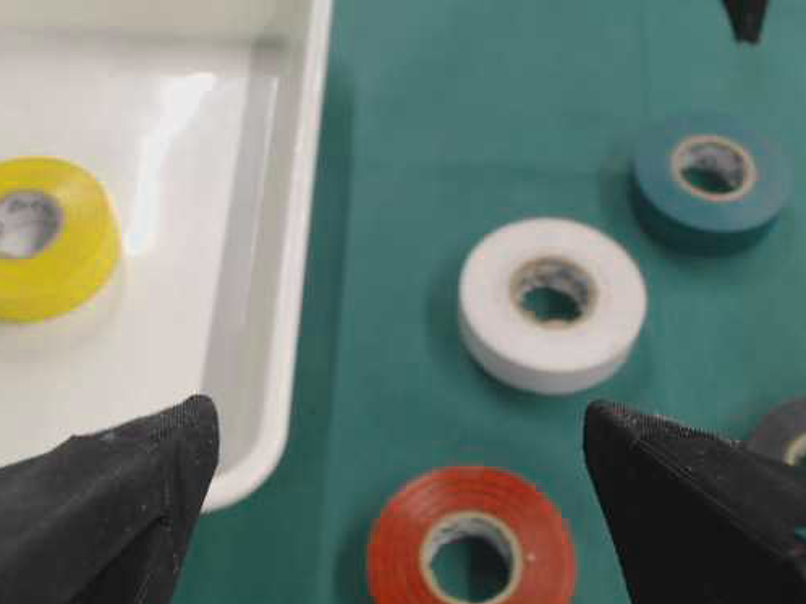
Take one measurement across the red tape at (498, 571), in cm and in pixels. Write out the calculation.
Actual span ≈ 7.4 cm
Edges: (368, 571), (576, 571)
Span in the image = 576 - 368 = 208 px
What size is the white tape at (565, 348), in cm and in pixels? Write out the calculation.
Actual span ≈ 7.5 cm
Edges: (460, 306), (644, 306)
Span in the image = 644 - 460 = 184 px
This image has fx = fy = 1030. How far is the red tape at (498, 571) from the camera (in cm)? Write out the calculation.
Depth = focal length · actual span / span in the image = 1030 · 7.4 / 208 = 36.6 cm
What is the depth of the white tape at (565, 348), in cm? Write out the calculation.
Depth = focal length · actual span / span in the image = 1030 · 7.5 / 184 = 42.0 cm
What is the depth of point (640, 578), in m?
0.14
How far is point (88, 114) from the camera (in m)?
0.49
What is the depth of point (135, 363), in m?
0.42
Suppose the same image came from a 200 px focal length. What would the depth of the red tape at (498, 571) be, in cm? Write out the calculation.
Depth = focal length · actual span / span in the image = 200 · 7.4 / 208 = 7.1 cm
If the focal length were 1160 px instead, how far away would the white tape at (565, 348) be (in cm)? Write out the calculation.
Depth = focal length · actual span / span in the image = 1160 · 7.5 / 184 = 47.3 cm
